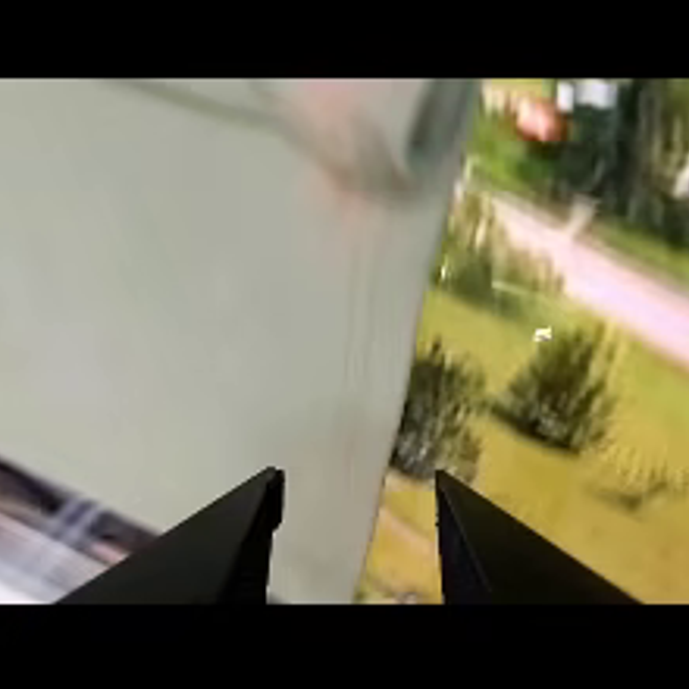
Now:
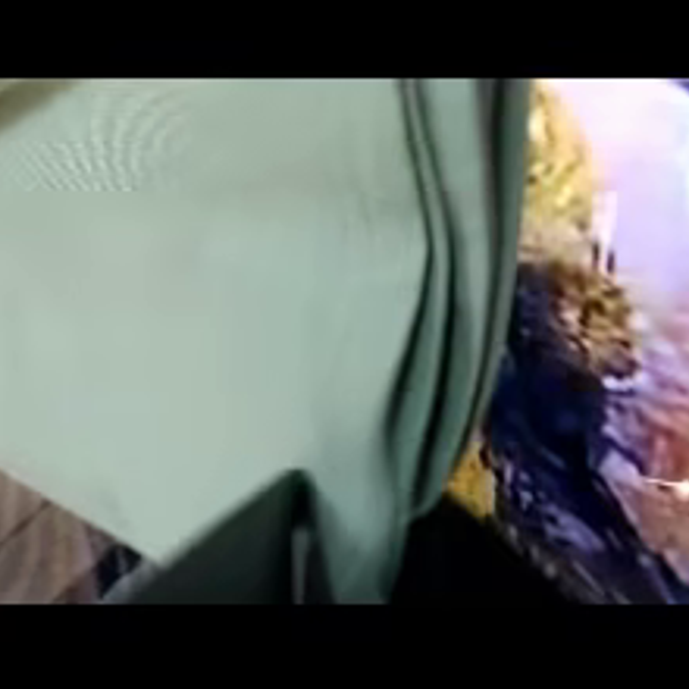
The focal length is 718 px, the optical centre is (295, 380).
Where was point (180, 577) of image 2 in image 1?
on the gripper
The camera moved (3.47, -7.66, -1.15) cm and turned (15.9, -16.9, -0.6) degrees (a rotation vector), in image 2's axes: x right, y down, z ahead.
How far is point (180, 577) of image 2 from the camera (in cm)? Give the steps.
Match in image 1: it moves with the camera, so can't triangulate
Estimated depth ≈ 11.0 cm
